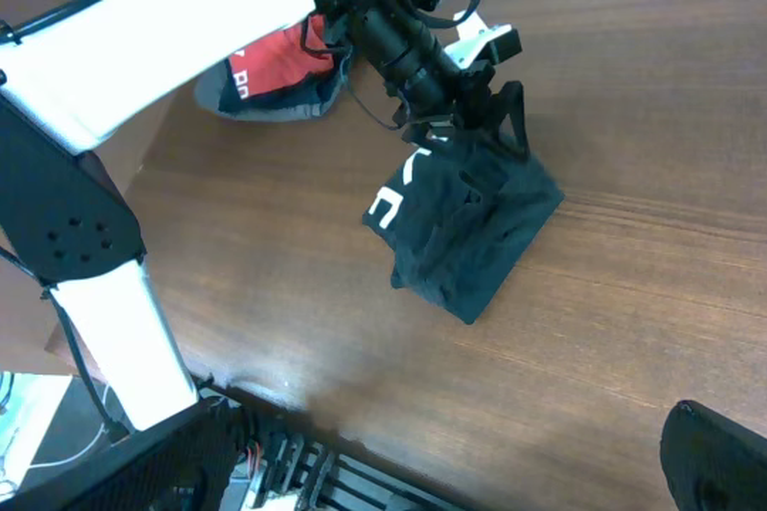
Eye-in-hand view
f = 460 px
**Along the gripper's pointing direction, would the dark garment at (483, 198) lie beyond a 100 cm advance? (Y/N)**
N.

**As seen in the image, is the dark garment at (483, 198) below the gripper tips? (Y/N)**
N.

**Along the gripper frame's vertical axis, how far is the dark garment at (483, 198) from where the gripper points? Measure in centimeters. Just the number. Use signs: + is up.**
-8.3

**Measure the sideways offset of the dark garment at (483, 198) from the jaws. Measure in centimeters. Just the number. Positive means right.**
3.5

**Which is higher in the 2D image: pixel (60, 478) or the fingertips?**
The fingertips.

